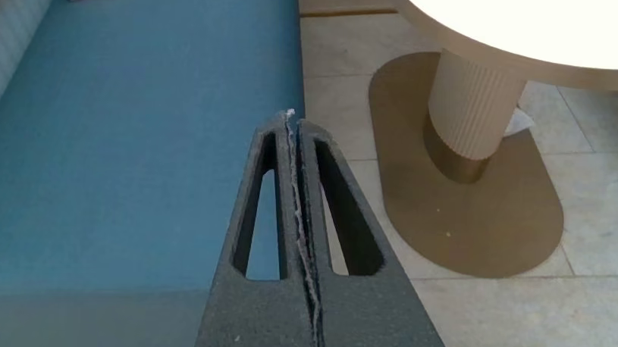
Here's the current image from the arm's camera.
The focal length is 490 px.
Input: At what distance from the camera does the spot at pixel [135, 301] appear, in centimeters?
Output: 55.5 centimeters.
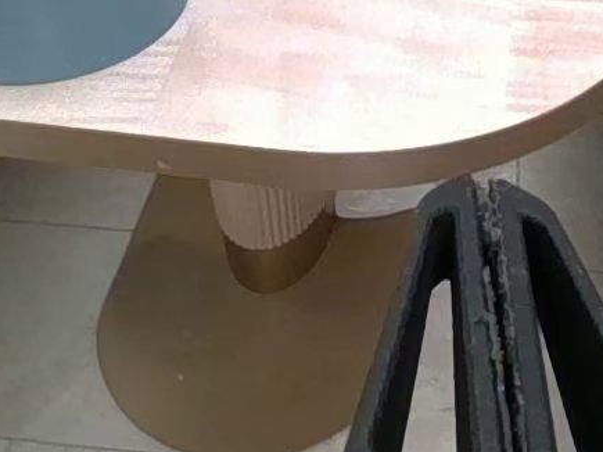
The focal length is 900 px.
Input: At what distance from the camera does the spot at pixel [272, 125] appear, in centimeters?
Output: 31.9 centimeters.
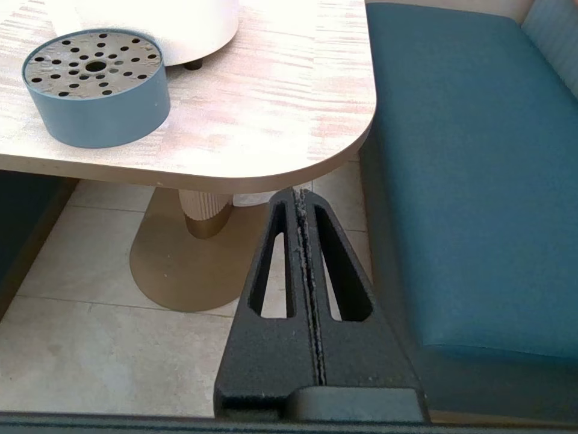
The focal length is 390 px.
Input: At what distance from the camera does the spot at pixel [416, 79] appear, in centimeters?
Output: 94.8 centimeters.
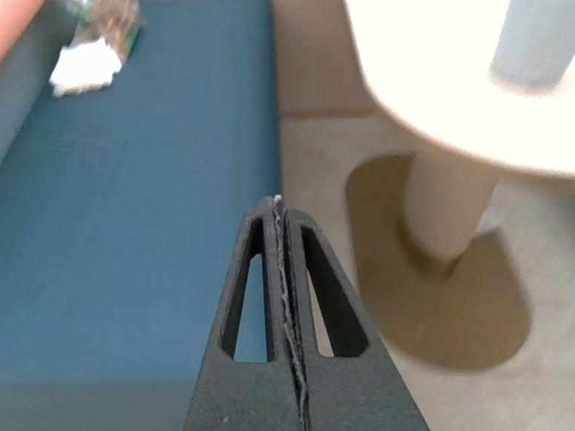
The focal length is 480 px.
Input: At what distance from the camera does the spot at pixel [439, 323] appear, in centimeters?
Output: 116.2 centimeters.
